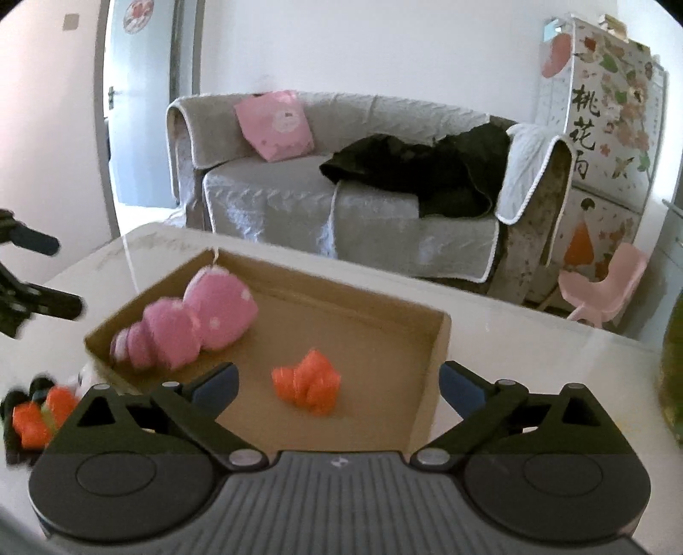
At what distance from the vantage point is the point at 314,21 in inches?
49.33

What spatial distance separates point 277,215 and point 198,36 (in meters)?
1.46

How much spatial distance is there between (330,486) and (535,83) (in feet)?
6.03

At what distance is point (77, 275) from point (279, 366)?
43.1 cm

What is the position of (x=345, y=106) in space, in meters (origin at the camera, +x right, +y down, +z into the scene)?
(0.027, -0.919, 1.388)

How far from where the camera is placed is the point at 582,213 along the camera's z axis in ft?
3.17

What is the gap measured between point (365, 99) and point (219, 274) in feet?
4.72

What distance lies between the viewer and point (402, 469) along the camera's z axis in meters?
0.05

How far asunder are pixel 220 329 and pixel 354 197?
2.850ft

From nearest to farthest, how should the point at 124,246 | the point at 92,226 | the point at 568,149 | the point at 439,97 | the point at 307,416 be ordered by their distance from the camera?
1. the point at 307,416
2. the point at 124,246
3. the point at 568,149
4. the point at 92,226
5. the point at 439,97

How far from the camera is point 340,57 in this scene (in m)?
1.35

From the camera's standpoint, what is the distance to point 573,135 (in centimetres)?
83.3

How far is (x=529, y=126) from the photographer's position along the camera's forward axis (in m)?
0.88

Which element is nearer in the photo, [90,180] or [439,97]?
[90,180]

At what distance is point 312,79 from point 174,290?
1596 mm

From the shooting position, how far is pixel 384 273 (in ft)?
1.56

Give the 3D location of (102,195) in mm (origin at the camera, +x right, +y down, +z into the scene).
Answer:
(-1168, -468, 1185)

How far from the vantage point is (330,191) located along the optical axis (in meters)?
1.10

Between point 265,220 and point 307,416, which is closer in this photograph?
point 307,416

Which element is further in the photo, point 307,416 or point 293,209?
point 293,209

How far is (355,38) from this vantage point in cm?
127.1

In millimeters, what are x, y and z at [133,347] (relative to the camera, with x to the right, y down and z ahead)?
(-190, 52, 244)

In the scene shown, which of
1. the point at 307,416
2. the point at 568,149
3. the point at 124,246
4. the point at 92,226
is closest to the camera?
the point at 307,416
